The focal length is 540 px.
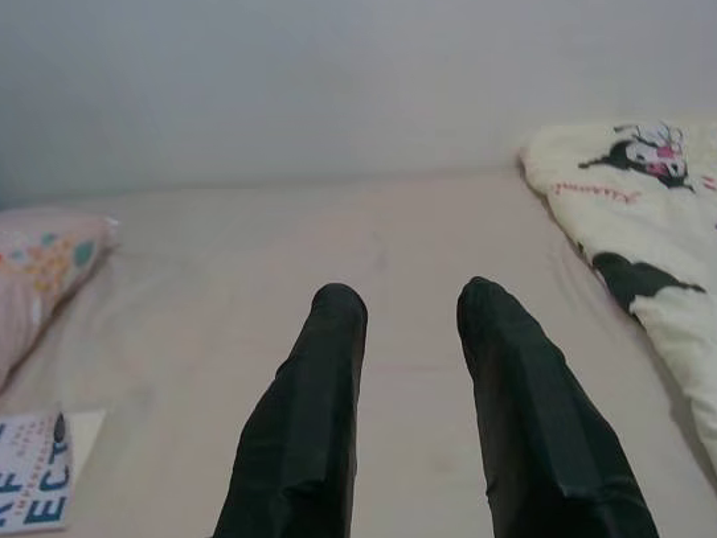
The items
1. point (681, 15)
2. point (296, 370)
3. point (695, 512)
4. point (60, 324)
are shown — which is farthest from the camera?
point (681, 15)

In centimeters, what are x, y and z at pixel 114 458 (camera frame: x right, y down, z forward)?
(-28.1, 21.7, 62.2)

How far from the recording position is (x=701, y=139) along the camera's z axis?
3.482 feet

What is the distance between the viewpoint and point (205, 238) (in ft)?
3.309

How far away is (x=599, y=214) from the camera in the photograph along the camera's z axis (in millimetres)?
868

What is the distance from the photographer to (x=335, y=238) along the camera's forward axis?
0.968m

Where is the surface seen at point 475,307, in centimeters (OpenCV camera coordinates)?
(2.1, 0.7, 9.6)

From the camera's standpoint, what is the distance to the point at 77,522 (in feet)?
1.842

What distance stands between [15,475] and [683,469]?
0.709 meters

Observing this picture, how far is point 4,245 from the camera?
0.798 m

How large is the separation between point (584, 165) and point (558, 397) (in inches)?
41.38

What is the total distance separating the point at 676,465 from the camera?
0.547 m

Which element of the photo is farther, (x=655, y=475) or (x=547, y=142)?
(x=547, y=142)

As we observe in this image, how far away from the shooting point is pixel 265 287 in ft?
2.834

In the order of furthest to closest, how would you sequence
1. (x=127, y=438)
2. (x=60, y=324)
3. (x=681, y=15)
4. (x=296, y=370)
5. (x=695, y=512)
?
1. (x=681, y=15)
2. (x=60, y=324)
3. (x=127, y=438)
4. (x=695, y=512)
5. (x=296, y=370)

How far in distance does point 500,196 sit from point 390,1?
42.3 cm

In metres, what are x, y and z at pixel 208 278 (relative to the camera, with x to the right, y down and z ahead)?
(-0.251, 0.015, 0.899)

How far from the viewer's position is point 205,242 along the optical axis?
994mm

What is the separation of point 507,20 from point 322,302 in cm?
106.6

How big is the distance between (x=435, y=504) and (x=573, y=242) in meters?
0.526

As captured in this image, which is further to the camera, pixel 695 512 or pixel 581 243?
pixel 581 243

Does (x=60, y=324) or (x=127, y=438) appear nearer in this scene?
(x=127, y=438)

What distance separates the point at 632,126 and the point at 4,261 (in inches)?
44.94
